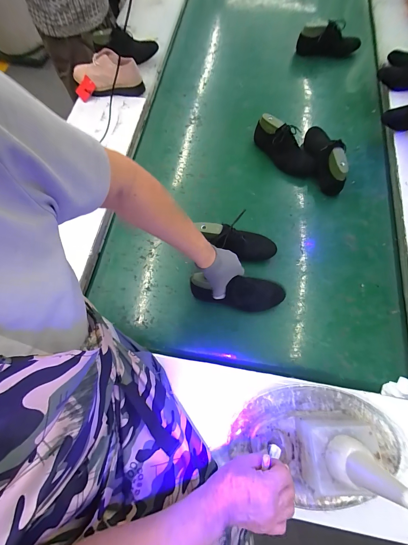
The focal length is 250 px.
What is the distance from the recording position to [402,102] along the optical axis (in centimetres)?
80.1

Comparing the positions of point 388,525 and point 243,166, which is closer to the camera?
point 388,525

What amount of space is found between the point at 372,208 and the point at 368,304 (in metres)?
0.31

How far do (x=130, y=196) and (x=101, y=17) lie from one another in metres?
1.24

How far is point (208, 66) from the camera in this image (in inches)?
42.58

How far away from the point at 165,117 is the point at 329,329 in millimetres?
968

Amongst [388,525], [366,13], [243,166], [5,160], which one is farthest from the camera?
[366,13]

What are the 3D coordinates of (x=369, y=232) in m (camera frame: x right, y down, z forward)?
(0.493, -0.120, 0.740)

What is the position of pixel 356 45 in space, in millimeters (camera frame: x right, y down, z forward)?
(619, -923, 1011)

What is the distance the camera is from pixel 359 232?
743 mm

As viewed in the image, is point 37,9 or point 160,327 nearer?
point 160,327

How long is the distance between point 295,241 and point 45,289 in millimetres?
669

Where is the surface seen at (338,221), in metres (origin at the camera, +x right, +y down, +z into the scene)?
(0.410, -0.155, 0.756)

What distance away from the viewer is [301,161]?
814 millimetres

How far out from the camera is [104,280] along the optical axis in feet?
2.35

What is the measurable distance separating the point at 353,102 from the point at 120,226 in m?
1.01

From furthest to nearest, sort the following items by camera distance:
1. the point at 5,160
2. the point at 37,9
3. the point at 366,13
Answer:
the point at 366,13 > the point at 37,9 > the point at 5,160

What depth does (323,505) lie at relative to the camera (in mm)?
464

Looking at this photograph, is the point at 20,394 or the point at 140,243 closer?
the point at 20,394

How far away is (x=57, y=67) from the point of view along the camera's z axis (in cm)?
106.6

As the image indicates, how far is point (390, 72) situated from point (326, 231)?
675 mm

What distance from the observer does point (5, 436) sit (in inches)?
6.98

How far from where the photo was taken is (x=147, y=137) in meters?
0.96
